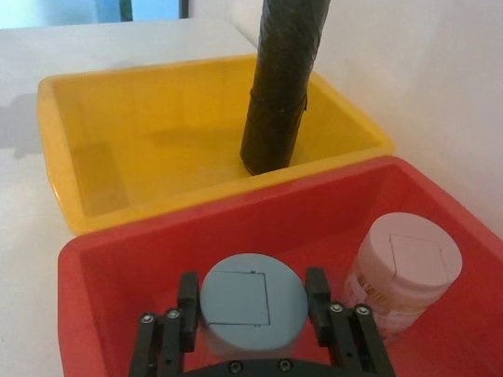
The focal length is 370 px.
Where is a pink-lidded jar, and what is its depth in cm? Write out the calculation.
Location: (404, 267)
Opposite edges: (366, 236), (433, 302)
Apparent span = √((433 - 366)² + (302 - 236)²) = 94 px
Actual span ≈ 4.7 cm
Depth = focal length · actual span / apparent span = 370 · 4.7 / 94 = 18.5 cm
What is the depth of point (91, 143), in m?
0.344
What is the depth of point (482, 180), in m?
0.278
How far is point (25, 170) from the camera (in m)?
0.316
